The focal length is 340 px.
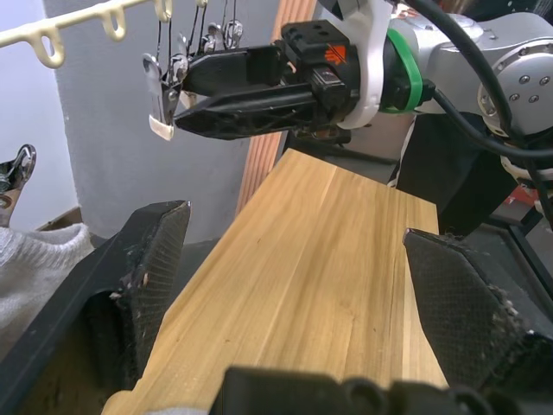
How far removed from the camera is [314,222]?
18.84 inches

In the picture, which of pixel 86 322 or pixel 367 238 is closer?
pixel 86 322

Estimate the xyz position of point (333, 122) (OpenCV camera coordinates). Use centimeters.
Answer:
(3.2, -4.9, 19.4)

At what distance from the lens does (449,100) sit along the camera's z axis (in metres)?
0.222

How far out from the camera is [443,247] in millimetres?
86

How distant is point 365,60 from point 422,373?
0.913ft

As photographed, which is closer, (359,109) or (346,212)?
(359,109)

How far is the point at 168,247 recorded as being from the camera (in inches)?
3.25

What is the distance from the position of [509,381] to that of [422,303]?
0.033m

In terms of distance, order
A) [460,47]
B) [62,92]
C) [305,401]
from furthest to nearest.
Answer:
[62,92] → [460,47] → [305,401]

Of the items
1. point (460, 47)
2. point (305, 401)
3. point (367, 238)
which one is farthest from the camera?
point (367, 238)

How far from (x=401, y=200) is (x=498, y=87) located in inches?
14.05

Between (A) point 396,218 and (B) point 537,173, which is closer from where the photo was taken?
(B) point 537,173

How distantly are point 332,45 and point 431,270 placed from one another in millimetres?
142

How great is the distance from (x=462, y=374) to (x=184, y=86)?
0.191m

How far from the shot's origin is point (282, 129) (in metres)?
0.186

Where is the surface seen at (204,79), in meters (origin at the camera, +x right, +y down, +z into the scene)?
(-0.044, -0.078, 0.206)

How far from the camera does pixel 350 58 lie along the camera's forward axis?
184 millimetres

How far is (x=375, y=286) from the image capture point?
0.393 metres

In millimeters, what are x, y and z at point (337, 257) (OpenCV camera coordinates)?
(75, 61, 427)

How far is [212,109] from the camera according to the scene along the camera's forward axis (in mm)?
164

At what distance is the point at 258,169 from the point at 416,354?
15.34 inches

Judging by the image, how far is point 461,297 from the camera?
0.075 meters
